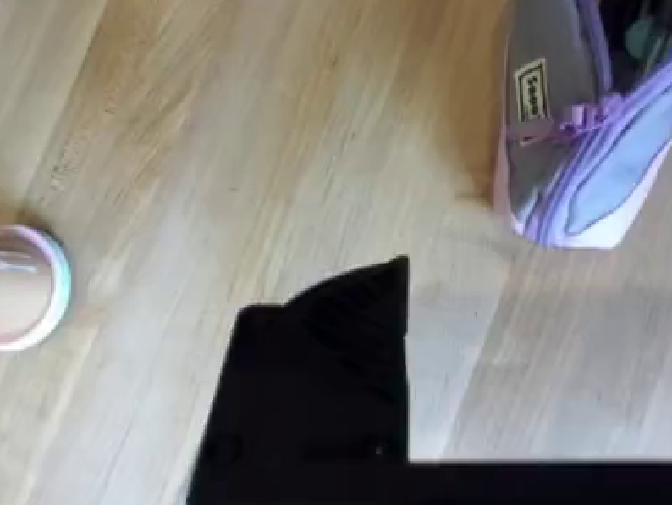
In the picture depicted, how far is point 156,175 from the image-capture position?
0.415m

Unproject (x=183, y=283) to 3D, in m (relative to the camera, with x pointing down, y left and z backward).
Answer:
(0.019, 0.093, -0.398)

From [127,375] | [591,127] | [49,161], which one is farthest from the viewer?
[49,161]

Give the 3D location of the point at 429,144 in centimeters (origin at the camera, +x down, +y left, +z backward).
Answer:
(-6.4, -5.6, -36.2)

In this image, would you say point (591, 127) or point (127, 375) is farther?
point (127, 375)

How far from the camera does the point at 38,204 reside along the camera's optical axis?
1.440 ft

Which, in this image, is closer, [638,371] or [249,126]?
[638,371]

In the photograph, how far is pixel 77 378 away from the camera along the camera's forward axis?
0.412 metres

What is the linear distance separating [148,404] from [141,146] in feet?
0.539

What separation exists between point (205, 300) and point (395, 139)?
15.2 centimetres

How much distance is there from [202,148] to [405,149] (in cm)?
13.3

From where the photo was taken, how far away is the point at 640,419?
1.007ft

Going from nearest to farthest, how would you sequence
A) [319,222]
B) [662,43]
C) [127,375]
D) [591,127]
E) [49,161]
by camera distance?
[591,127] < [662,43] < [319,222] < [127,375] < [49,161]

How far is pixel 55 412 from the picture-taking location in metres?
0.413

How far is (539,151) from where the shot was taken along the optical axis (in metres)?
0.287

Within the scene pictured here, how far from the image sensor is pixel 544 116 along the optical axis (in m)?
0.280

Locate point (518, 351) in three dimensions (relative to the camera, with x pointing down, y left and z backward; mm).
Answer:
(55, -101, -331)

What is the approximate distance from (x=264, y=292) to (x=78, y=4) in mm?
248

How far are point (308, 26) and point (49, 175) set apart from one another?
20.1 cm

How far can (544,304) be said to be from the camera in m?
0.330

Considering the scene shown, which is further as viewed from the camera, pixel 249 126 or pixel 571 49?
pixel 249 126

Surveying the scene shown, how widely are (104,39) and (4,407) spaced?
250 mm

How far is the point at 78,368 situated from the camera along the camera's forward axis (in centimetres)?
41.2
